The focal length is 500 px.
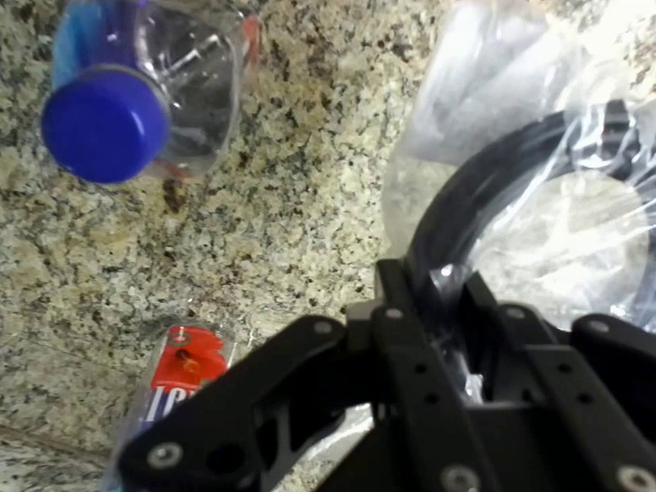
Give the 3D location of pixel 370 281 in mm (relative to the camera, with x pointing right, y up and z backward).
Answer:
(32, -27, -385)

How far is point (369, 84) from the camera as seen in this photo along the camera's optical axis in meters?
0.312

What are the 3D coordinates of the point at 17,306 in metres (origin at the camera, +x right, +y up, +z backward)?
(-0.231, -0.045, -0.379)

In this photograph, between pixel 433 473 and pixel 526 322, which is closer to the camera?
pixel 433 473

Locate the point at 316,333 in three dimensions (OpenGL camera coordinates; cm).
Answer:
(-0.3, -2.1, -11.8)

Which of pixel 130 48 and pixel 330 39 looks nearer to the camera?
pixel 130 48

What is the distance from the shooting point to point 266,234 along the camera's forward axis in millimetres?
360

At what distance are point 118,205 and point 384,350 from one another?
0.288 metres

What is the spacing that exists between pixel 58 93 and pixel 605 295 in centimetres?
17.8

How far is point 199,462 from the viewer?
0.270ft

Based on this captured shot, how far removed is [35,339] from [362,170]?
0.934 feet

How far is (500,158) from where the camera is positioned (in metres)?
0.143

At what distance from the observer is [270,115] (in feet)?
1.047

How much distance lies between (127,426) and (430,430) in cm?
28.2

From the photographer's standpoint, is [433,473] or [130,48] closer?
[433,473]

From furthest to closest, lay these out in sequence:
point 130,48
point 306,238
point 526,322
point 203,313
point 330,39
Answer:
1. point 203,313
2. point 306,238
3. point 330,39
4. point 130,48
5. point 526,322

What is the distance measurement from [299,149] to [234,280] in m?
0.113

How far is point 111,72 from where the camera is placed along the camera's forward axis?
0.144m

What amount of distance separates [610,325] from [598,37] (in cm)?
25.7

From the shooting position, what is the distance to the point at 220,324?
0.397 metres

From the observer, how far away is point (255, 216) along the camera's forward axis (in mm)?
353

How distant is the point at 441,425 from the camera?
80mm

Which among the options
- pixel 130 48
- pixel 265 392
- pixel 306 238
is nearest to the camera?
pixel 265 392
